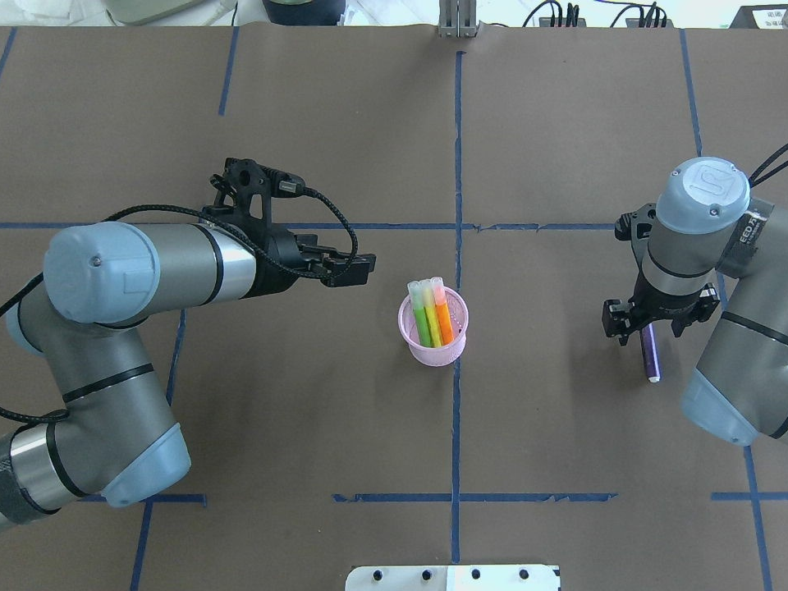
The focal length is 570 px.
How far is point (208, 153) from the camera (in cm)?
94.1
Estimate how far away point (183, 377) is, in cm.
81.5
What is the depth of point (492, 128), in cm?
96.6
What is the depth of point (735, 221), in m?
0.531
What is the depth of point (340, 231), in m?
0.881
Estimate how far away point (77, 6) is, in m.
1.187
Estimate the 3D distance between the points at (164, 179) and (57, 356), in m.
0.519
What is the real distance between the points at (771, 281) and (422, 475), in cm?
48.7
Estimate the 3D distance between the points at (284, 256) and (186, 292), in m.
0.110
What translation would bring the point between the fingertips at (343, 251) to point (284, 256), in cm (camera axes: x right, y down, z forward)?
-2.7, 1.6, -14.2
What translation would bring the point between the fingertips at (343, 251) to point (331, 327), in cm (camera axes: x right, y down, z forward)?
-4.5, 10.1, 12.2
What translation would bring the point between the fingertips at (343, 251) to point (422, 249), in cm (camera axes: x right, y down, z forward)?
8.3, -1.7, 17.2
